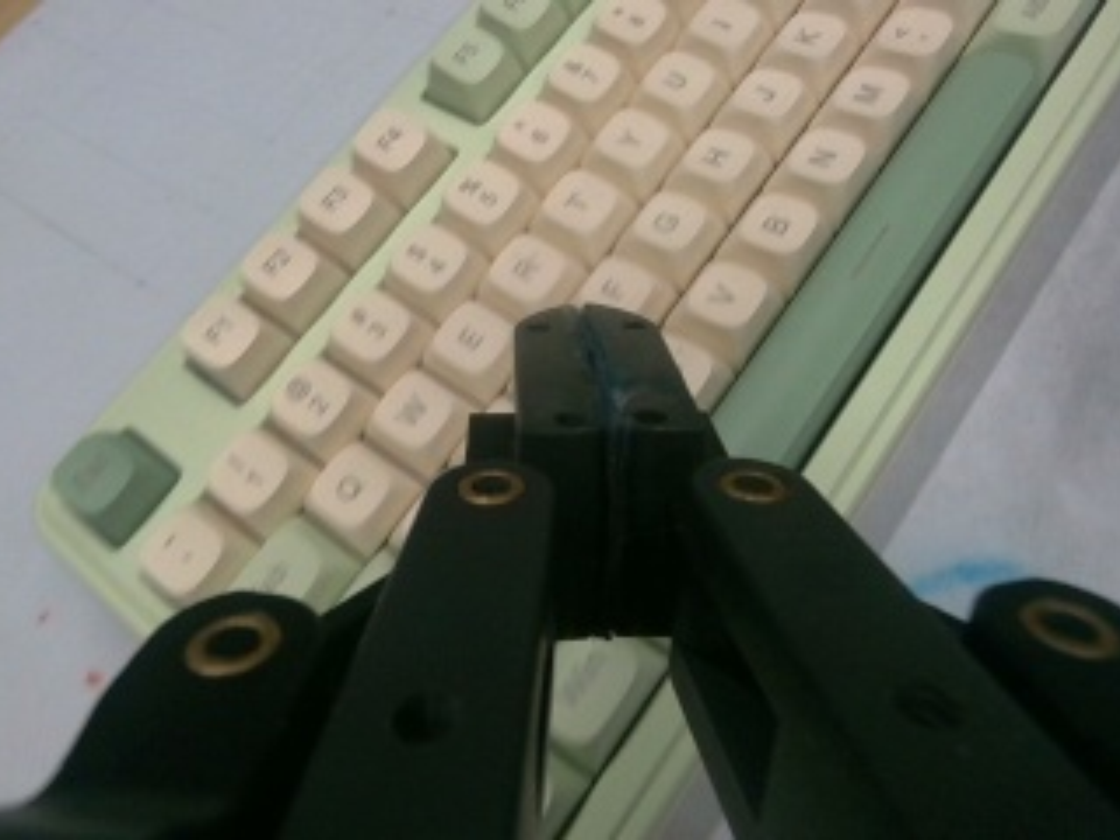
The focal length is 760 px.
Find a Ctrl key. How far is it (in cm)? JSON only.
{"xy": [113, 477], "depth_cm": 14.9}
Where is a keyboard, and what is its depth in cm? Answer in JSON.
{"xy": [757, 169], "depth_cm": 15.7}
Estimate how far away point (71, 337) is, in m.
0.220
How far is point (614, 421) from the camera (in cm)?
8.9
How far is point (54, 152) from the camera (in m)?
0.258
